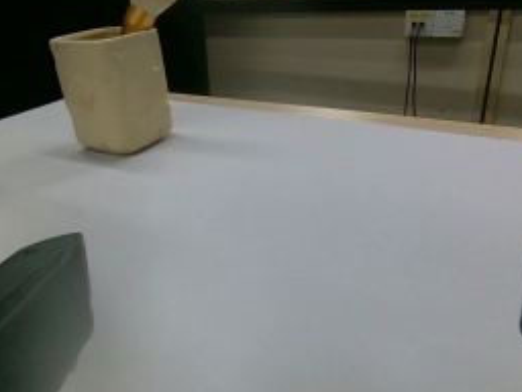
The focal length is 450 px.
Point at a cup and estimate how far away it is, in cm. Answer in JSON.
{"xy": [111, 72], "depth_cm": 39.0}
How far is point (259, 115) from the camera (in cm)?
51.7
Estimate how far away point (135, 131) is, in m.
0.427
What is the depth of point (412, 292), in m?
0.228
